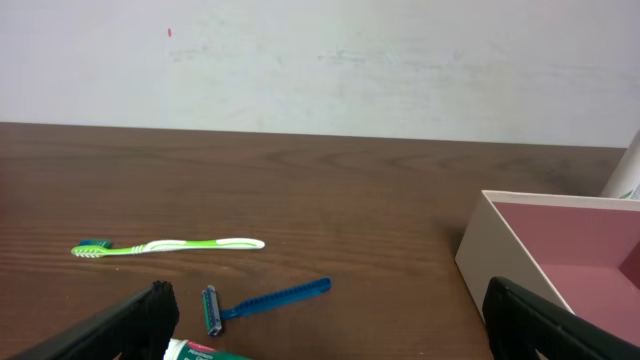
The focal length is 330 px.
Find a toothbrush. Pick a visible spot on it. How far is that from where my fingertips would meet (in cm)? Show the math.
Where the fingertips would meet: pixel (319, 295), depth ≈ 9.5 cm
Toothbrush: pixel (92, 248), depth ≈ 32.7 cm
Ahead = object depth − fingertip depth = 32.7 − 9.5 = 23.2 cm
Right of the fingertips ≈ -23.3 cm
Down from the fingertips ≈ 3.5 cm
Distance = √(ahead² + right² + down²) = √(23.2² + (-23.3)² + 3.5²) = 33.1 cm
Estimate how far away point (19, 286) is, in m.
0.287
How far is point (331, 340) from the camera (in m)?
0.266
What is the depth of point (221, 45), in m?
0.532
